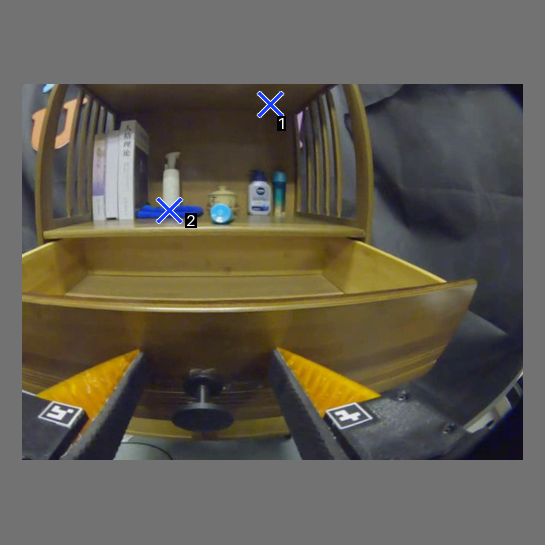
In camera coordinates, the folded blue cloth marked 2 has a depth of 19 inches.
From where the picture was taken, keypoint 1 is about 20 inches away.
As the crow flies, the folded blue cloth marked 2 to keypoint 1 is 17 inches.
